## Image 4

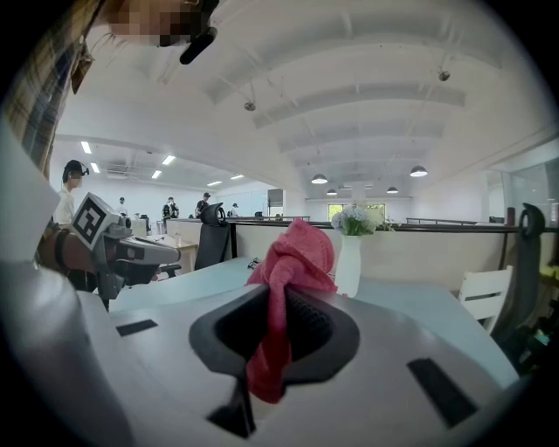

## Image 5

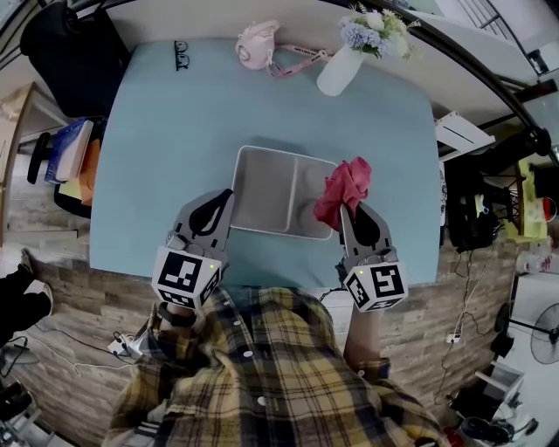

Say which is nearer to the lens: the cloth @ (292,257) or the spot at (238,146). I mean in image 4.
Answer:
cloth @ (292,257)
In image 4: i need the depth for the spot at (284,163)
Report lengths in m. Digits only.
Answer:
4.76
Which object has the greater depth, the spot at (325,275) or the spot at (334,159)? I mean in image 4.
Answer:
spot at (334,159)
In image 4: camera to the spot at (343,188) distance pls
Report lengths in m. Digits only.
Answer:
5.65
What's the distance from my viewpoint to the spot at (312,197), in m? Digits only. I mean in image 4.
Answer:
6.43
